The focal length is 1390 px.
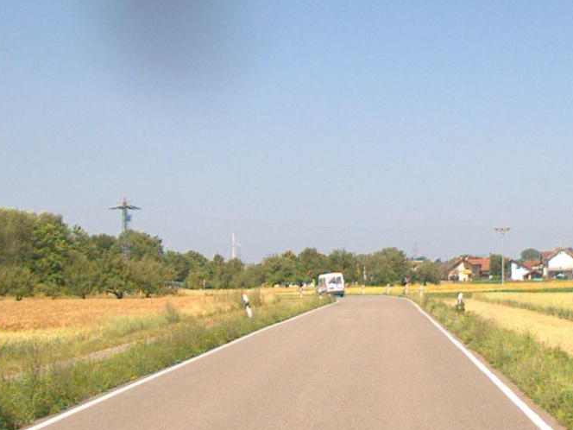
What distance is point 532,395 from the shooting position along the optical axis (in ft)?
57.8

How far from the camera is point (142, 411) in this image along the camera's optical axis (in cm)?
1680

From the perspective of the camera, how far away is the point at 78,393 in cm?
1934

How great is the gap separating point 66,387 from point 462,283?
32.5 meters

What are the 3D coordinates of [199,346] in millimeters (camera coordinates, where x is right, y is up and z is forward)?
(-1895, -2784, 31040)

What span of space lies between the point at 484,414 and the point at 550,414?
766mm

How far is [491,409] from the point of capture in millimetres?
15908

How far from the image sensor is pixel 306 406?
16.3 metres

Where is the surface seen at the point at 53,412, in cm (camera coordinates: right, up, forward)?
(-280, -228, 1713)

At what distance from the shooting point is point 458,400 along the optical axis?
674 inches

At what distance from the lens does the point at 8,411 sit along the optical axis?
50.4 feet

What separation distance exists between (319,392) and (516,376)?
380 cm

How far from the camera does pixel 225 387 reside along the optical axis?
780 inches

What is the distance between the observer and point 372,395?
17.6m

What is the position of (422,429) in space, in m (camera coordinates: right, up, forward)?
(1.36, -2.05, 13.85)

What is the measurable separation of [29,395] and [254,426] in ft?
11.2
